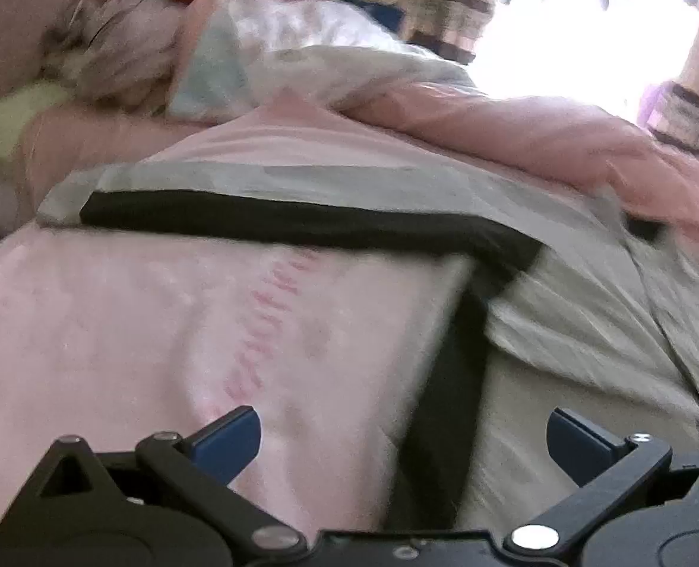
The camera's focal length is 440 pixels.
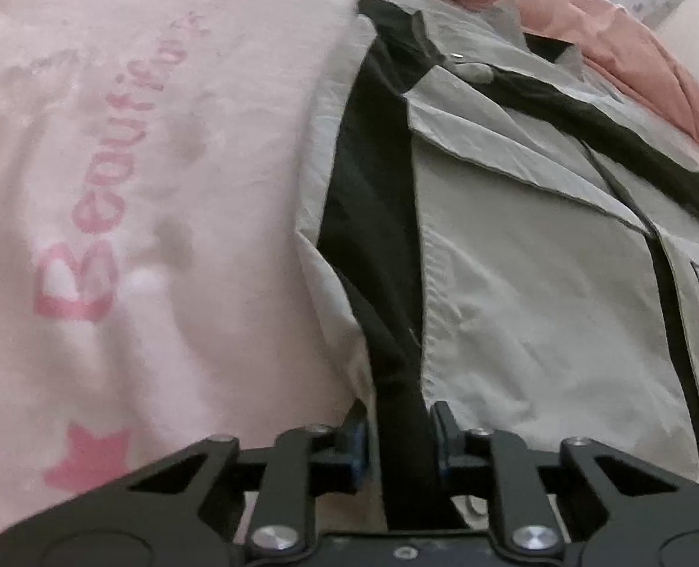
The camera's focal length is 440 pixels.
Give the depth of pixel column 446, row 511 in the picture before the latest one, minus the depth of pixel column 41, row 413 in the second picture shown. 0.100m.
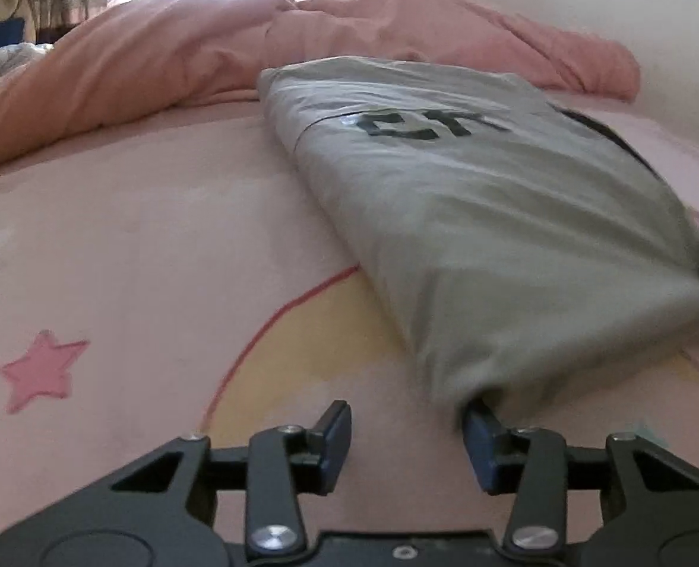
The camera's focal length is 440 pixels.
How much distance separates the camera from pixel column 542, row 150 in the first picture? 0.770m.
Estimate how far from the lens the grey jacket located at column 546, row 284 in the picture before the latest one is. 0.225m.
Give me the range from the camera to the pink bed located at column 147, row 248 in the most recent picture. 0.261m.
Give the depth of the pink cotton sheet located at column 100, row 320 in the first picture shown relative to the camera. 0.307m.
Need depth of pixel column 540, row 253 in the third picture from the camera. 0.195m.
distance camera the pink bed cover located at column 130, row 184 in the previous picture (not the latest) 0.188m.
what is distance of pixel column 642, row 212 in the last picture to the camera 0.248m.
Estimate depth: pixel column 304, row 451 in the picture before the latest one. 0.090m.
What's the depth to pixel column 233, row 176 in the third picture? 0.346m.
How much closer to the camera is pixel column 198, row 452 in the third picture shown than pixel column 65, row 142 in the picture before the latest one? 0.097m.
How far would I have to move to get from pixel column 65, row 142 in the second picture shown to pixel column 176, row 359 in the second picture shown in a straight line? 0.137m.
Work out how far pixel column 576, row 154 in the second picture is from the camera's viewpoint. 0.370m.
